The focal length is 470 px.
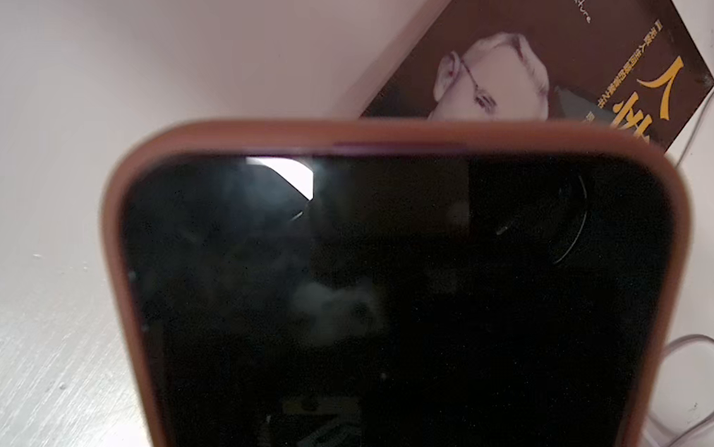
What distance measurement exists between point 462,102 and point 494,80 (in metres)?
0.020

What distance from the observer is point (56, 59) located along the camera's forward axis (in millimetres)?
197

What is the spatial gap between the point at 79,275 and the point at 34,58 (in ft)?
0.253

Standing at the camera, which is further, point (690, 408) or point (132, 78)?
point (690, 408)

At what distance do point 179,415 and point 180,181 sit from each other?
1.29 inches

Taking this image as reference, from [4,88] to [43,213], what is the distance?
0.044 metres

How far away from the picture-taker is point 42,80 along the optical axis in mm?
196

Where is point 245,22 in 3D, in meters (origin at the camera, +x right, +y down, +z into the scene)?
(-0.046, -0.077, 0.214)

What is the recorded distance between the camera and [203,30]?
0.210 m

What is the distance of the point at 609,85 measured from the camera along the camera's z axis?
0.826ft

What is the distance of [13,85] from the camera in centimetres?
19.4

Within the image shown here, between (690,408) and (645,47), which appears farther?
(690,408)

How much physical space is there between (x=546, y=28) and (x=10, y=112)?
0.232 m

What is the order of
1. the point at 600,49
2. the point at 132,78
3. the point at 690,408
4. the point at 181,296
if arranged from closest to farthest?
the point at 181,296
the point at 132,78
the point at 600,49
the point at 690,408

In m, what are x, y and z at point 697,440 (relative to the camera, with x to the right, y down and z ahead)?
(0.256, 0.153, 0.321)

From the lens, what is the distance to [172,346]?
6.6 centimetres

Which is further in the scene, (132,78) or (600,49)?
(600,49)

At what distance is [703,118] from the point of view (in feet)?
0.957

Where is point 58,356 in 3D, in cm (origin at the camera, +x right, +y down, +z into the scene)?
(-12.2, 5.3, 20.2)

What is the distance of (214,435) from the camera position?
72 mm

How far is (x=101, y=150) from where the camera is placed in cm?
20.3

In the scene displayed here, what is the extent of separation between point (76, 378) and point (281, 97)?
0.464 feet

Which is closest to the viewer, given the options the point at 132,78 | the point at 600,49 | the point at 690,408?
the point at 132,78
